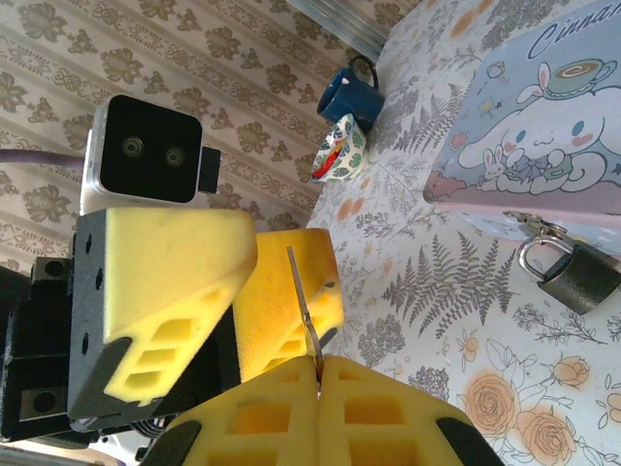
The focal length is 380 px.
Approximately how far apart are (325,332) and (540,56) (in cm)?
22.1

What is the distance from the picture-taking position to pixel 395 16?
30.40 inches

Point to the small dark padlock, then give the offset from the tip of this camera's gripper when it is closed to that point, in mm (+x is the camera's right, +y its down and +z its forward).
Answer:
(579, 275), offset (145, -12, 113)

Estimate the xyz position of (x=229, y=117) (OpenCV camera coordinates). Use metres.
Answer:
(-0.168, -0.230, 0.760)

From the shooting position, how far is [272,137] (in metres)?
0.791

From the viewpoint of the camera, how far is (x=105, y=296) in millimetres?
85

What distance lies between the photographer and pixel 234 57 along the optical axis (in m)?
0.761

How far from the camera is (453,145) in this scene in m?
0.274

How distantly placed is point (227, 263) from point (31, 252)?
72.7 cm

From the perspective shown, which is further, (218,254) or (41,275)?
(41,275)

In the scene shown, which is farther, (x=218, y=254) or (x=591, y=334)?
(x=591, y=334)

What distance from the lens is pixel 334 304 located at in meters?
0.118

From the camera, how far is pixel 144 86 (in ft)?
2.310

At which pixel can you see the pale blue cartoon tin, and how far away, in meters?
[534, 136], 0.209 meters

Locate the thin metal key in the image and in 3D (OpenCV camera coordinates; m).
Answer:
[303,301], at (-0.003, 0.019, 0.104)

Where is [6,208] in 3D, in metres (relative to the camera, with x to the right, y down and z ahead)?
(-0.517, -0.041, 0.630)

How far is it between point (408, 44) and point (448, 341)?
55.9 centimetres

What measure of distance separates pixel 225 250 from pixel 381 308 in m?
0.334

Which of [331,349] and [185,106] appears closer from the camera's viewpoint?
[331,349]

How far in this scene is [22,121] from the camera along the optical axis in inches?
25.12
